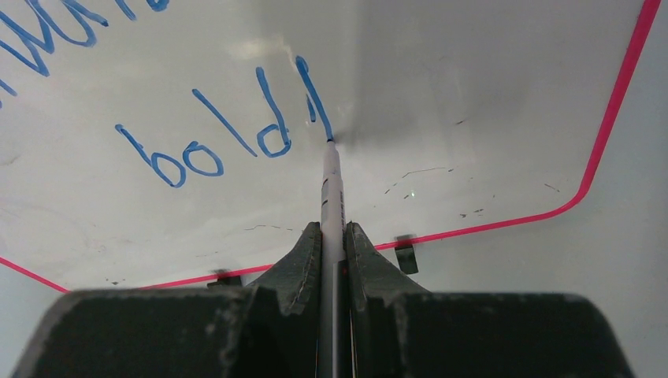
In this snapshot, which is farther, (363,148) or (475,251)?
(475,251)

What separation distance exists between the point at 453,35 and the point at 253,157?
0.384 feet

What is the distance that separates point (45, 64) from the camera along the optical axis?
14.7 cm

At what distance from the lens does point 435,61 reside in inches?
5.88

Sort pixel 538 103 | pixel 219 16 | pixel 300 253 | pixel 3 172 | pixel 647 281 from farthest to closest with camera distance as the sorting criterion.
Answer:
pixel 647 281
pixel 3 172
pixel 538 103
pixel 219 16
pixel 300 253

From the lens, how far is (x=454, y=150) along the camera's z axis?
0.188 m

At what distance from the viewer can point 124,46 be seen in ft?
0.465

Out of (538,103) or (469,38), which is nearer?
(469,38)

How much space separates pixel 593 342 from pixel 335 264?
0.272 feet

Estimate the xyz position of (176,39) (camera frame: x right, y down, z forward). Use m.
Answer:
(-0.067, -0.063, 0.140)

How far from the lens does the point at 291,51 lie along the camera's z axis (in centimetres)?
14.5

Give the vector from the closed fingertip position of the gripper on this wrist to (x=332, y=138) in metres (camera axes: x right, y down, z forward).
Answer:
(-0.002, -0.045, 0.031)

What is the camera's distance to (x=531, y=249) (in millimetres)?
252

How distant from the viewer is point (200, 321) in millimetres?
32

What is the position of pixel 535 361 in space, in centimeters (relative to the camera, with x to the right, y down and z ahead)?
(1.8, 1.5, 3.0)

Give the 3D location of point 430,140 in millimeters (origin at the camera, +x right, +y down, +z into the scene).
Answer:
(51, -27, 183)

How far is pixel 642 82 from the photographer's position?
157 millimetres

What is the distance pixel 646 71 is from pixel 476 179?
9.1 centimetres

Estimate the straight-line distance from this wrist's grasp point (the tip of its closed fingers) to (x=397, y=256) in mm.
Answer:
119

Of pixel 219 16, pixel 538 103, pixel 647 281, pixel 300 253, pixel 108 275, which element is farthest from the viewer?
pixel 108 275

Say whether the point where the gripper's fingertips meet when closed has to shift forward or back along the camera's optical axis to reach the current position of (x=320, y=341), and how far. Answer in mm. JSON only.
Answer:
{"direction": "back", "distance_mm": 60}

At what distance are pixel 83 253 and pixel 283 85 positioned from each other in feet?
0.724

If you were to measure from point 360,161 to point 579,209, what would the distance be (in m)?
0.159

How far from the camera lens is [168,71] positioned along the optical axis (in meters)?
0.150

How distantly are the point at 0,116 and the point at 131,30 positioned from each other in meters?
0.092

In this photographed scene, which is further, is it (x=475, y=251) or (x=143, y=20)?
(x=475, y=251)

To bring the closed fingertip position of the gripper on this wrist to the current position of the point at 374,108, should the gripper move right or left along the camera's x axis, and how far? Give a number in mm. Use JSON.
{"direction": "right", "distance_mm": 19}
